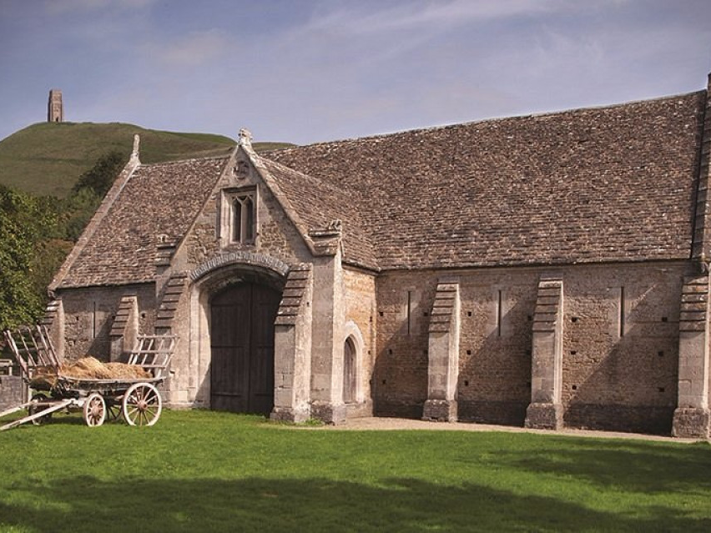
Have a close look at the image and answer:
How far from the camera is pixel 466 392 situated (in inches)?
1097

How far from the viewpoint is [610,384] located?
84.8 feet

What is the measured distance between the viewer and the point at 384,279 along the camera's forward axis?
29.6 m

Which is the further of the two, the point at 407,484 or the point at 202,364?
the point at 202,364

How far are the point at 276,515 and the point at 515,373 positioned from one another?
16.9m

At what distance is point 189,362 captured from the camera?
28.6 meters

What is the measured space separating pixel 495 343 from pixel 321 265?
635cm

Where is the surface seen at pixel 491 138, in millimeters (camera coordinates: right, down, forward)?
(5232, -4895, 32241)

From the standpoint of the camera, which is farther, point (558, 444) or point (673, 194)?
point (673, 194)

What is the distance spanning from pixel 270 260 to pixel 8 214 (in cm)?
2247

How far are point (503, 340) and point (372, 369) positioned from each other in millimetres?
4753

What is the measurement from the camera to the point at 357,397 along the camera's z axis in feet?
92.9

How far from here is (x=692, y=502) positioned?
42.6 ft

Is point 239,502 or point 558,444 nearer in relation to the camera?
point 239,502

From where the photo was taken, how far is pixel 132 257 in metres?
34.5

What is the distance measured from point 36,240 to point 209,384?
3134 cm

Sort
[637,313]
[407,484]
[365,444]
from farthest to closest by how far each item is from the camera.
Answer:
[637,313]
[365,444]
[407,484]

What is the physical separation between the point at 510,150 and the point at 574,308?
24.5 feet

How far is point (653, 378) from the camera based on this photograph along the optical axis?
2527 centimetres

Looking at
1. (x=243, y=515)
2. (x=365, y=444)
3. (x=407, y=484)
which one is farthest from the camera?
(x=365, y=444)

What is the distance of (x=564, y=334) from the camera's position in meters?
26.5

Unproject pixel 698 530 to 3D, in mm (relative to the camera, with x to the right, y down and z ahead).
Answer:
(4552, 3504, 11152)

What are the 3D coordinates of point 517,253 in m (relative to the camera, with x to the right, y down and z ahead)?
(5.30, -0.41, 27.43)
